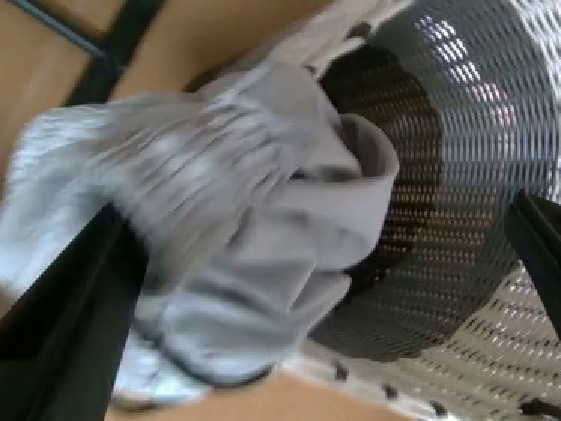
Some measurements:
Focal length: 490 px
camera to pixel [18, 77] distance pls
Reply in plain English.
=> In this image, the depth of pixel [18, 77] is roughly 513 mm.
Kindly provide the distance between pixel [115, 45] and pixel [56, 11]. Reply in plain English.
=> Going straight from pixel [115, 45] to pixel [56, 11] covers 65 mm.
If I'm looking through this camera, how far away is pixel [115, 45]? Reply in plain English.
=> Pixel [115, 45] lies at roughly 557 mm from the camera.
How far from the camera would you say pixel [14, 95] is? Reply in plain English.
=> The camera's distance to pixel [14, 95] comes out to 514 mm.
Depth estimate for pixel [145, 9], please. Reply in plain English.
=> The camera sees pixel [145, 9] at a depth of 571 mm.
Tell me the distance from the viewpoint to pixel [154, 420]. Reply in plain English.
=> Pixel [154, 420] lies at roughly 638 mm from the camera.
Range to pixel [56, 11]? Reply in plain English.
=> Pixel [56, 11] appears at a camera distance of 518 mm.
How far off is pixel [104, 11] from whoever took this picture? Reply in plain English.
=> From where the picture was taken, pixel [104, 11] is about 543 mm away.
